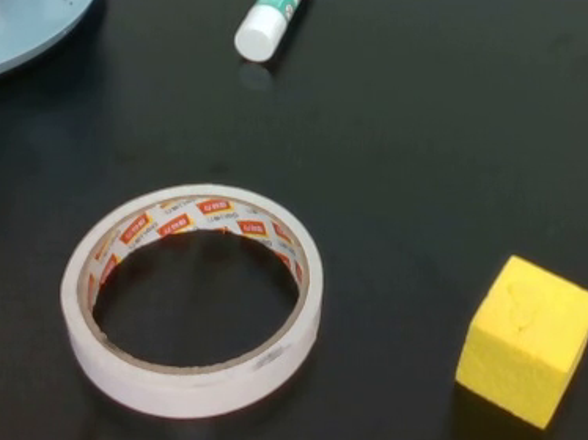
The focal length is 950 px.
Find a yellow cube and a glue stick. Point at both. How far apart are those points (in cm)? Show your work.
Yellow cube: pixel (532, 340), depth ≈ 31.3 cm
Glue stick: pixel (277, 2), depth ≈ 47.9 cm
Offset in the image plane ≈ 16.1 cm
Depth offset = 47.9 − 31.3 = 16.6 cm
Distance = √(offset in the image plane² + depth offset²) = √(16.1² + 16.6²) = 23.1 cm
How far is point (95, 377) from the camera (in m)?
0.321
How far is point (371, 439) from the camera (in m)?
0.317
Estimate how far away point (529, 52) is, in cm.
48.7
